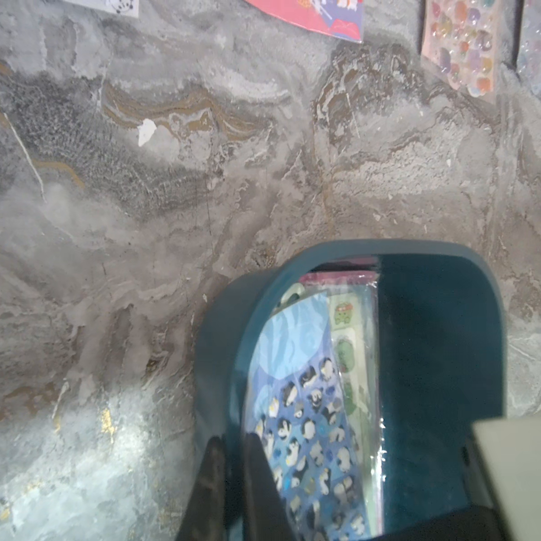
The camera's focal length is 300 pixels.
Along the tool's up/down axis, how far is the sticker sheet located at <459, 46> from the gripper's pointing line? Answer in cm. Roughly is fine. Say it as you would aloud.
Thirteen centimetres up.
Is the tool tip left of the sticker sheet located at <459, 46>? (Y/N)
Y.
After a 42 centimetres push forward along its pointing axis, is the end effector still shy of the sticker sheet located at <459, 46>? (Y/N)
N.
